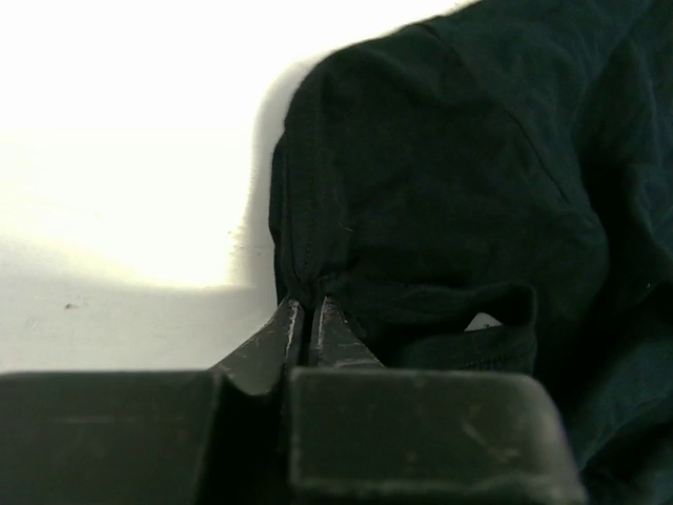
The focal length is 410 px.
Question: Looking at this photo, what's the depth of the surface at (125, 192) in cm?
Answer: 12.9 cm.

Question: Need to know how much deeper the surface at (506, 215) is than the surface at (155, 312). Give it in cm.
Answer: 4.3 cm.

Question: i need the depth for the surface at (18, 257)
Give it in cm.
Answer: 11.8 cm.

Question: Length of the straight line joining the surface at (18, 257) and the surface at (376, 149) in cm?
Answer: 12.3 cm.

Question: Has the surface at (332, 236) got more than 9 cm of space between it and the camera? Reply YES or NO.
Answer: YES.

Question: Find the real distance, not the image one, between the surface at (506, 215) and the surface at (482, 31). Give it in cm.
Answer: 7.9 cm.

Question: Find the depth of the surface at (482, 31). Give it in cm.
Answer: 17.3 cm.

Question: How far away from the viewer does the surface at (376, 149) sit in cm?
Answer: 15.9 cm.

